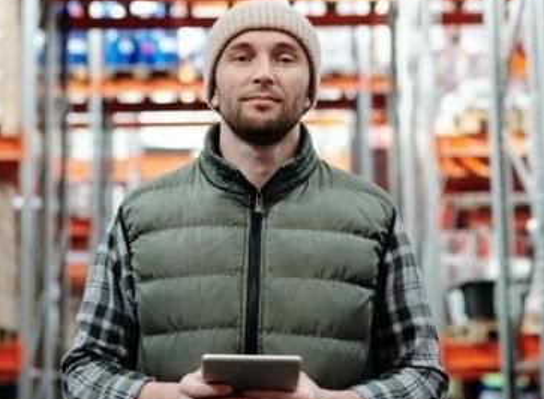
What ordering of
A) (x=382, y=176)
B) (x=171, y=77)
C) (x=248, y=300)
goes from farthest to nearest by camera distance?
(x=382, y=176), (x=171, y=77), (x=248, y=300)

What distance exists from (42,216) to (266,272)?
7.31 m

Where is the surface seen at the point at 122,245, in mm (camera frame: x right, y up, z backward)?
(-311, -95, -2759)

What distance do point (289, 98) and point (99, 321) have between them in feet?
2.00

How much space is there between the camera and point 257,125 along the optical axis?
2.61 metres

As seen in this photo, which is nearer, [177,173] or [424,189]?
[177,173]

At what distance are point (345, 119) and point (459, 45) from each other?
4164 mm

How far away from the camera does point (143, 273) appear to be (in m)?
2.68

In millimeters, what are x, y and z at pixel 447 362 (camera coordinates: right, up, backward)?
(1137, -1055, -8725)

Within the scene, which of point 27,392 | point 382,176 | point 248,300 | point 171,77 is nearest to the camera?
point 248,300

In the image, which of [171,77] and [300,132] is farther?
[171,77]

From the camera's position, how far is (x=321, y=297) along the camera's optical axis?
2620mm

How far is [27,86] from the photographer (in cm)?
851

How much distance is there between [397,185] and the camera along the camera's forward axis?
37.5ft

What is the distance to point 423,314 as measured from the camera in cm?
277

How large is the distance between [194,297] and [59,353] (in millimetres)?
8668

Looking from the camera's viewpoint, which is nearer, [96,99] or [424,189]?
[424,189]

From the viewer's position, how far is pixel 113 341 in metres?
2.76

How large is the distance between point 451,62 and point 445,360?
253cm

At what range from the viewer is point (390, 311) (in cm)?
277

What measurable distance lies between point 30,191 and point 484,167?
11.8 ft

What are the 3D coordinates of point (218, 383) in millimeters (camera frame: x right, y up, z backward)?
(-98, -334, -2429)

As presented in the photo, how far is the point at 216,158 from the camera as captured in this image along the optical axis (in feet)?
8.91
